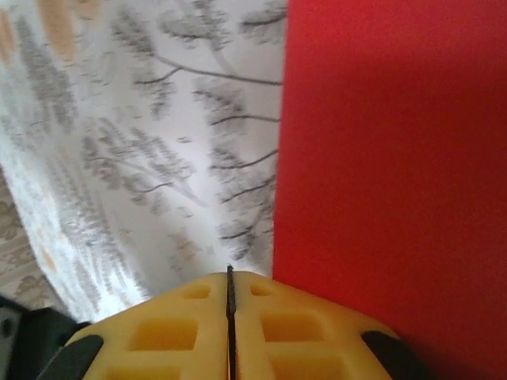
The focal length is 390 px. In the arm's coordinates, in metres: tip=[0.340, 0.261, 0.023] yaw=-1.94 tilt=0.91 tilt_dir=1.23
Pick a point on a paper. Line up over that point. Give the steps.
Paper: pixel (402, 152)
Where the gripper would land: (261, 269)
Gap right in the picture: about 0.030 m
Gap up in the picture: about 0.047 m
Picture right, in the arm's axes = (cos(yaw), sin(yaw)) = (cos(-1.94), sin(-1.94)) = (-0.361, -0.933)
Picture up, in the arm's axes = (-sin(yaw), cos(yaw)) = (0.933, -0.361)
Move = gap right * picture right + gap up * picture up = 0.030 * (-0.361, -0.933) + 0.047 * (0.933, -0.361) = (0.033, -0.045) m
Goal = tip + move = (0.340, 0.261) + (0.033, -0.045) = (0.373, 0.216) m
Distance to move = sqrt(0.033^2 + (-0.045)^2) = 0.056 m
Lined up before moving (within 0.02 m)? 0.056 >= 0.02, so no
